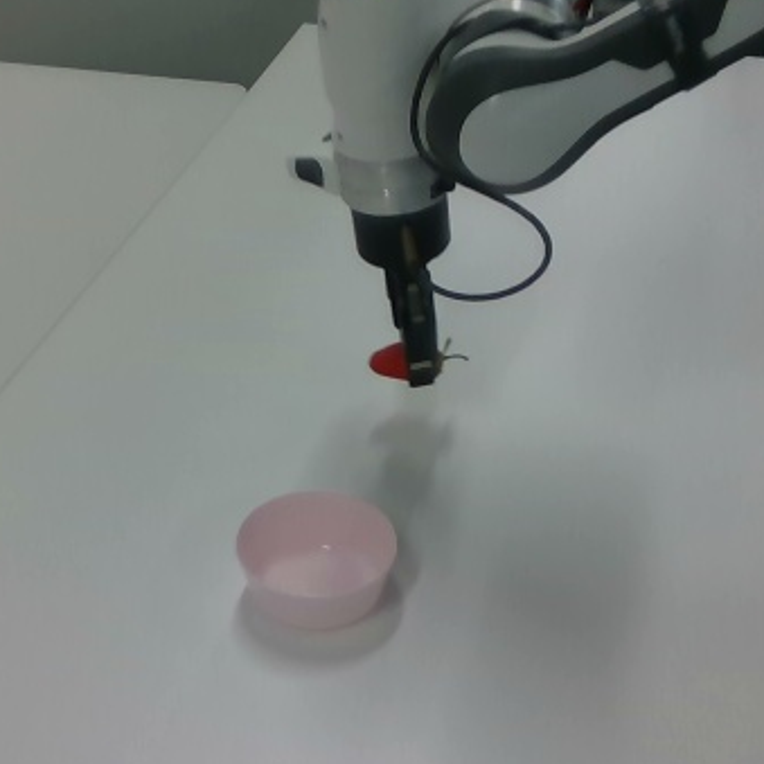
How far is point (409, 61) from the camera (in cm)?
93.5
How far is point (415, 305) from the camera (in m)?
1.054
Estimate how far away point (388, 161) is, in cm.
98.0
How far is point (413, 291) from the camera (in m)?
1.061
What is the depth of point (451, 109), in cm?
87.0
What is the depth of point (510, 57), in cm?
85.7
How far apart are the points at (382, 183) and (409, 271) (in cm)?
8.5
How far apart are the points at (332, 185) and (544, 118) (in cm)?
21.8
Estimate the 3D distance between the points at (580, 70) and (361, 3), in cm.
15.7
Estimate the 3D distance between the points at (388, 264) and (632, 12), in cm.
28.1
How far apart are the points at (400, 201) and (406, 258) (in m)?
0.055
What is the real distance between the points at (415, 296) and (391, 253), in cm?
4.2
